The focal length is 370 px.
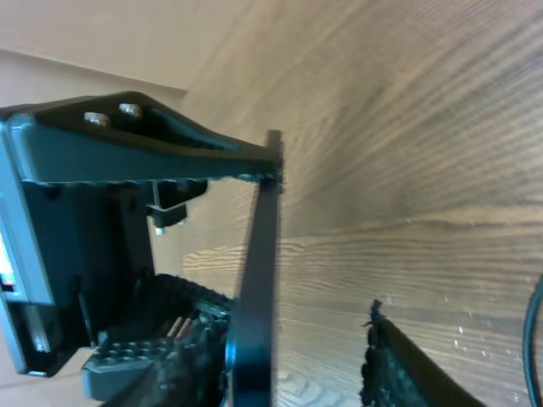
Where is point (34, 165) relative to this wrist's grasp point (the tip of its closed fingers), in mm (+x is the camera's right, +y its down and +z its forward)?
(-79, -46, 22)

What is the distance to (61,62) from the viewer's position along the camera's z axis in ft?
2.49

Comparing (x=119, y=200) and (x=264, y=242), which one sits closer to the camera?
(x=264, y=242)

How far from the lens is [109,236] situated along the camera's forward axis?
0.562 feet

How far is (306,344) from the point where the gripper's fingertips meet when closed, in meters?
0.35

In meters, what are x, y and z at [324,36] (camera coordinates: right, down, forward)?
(0.059, -0.186, 0.403)

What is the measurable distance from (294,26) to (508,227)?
1.175ft

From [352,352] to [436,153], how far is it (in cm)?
20.3

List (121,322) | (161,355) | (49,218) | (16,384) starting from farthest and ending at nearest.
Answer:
(16,384) → (121,322) → (161,355) → (49,218)

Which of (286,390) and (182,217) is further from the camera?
(286,390)

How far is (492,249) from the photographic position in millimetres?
229

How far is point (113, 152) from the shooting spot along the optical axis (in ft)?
0.39

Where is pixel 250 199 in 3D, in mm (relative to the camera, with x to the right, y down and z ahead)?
(-30, -6, 562)

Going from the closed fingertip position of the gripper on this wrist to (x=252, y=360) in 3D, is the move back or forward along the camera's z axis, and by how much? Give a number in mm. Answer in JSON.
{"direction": "back", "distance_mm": 30}

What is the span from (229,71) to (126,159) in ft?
1.89

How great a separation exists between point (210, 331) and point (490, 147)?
0.23 metres

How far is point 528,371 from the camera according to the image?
20.6 cm

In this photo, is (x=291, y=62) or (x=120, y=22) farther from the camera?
(x=120, y=22)

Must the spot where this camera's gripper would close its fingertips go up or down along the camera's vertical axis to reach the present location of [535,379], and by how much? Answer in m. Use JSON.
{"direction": "down", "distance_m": 0.070}

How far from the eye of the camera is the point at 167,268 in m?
0.88

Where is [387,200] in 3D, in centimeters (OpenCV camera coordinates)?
(10.1, -0.2, 31.2)

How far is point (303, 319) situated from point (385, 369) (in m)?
0.36

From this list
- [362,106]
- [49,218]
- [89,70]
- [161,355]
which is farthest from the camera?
[89,70]

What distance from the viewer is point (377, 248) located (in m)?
0.32

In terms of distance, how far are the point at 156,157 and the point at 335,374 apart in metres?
0.33

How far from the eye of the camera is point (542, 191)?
203mm

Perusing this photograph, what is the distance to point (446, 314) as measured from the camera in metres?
0.26
